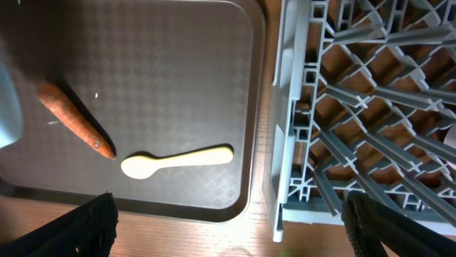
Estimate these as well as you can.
Measured from the fingertips, the yellow spoon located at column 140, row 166 is 256 mm away.
